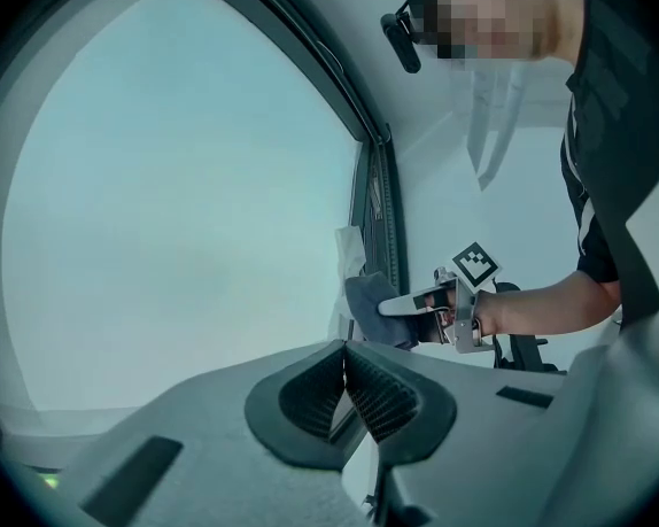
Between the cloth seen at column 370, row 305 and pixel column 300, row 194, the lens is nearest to the cloth seen at column 370, row 305.
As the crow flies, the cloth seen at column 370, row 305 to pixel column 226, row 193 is 12 inches.
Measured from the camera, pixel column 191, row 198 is 8 inches away.
